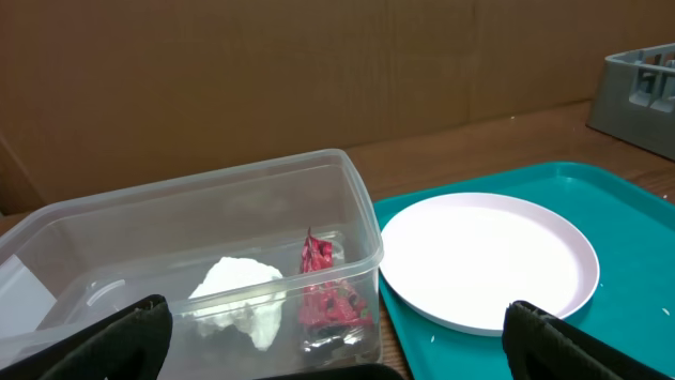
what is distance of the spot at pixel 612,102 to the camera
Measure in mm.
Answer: 505 mm
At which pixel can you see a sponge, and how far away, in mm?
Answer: I don't see a sponge.
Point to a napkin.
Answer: 244,292
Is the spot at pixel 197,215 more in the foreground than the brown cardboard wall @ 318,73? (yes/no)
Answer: Yes
